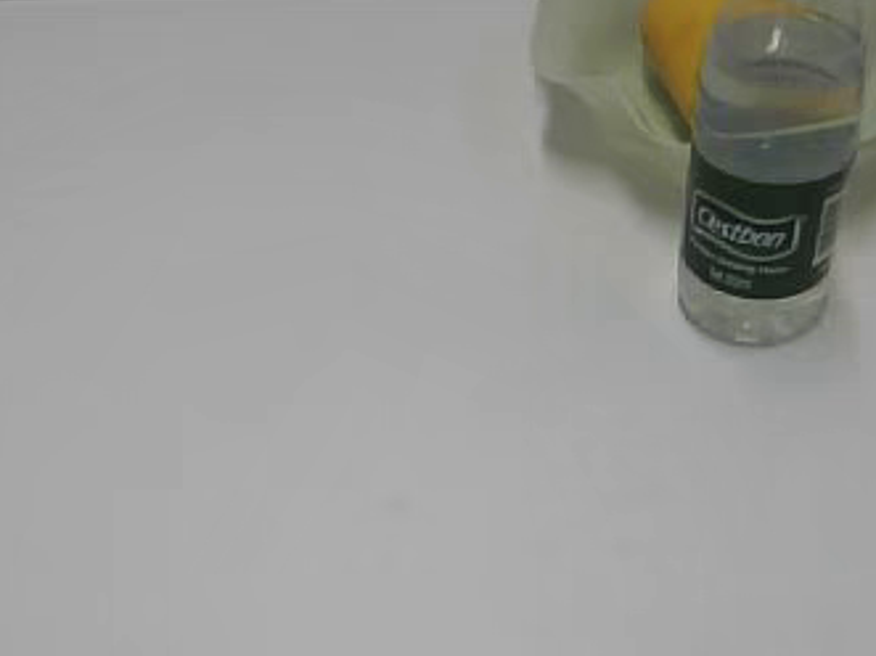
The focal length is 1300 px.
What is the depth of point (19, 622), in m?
0.422
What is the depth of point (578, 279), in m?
0.532
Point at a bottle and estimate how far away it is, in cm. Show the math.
Pixel: (782, 62)
Edges: (696, 109), (859, 127)
Span in the image = √((859 - 696)² + (127 - 109)²) = 164 px
Actual span ≈ 5.6 cm
Distance from the camera = focal length · actual span / span in the image = 1300 · 5.6 / 164 = 44.4 cm
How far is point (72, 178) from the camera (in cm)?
58.1
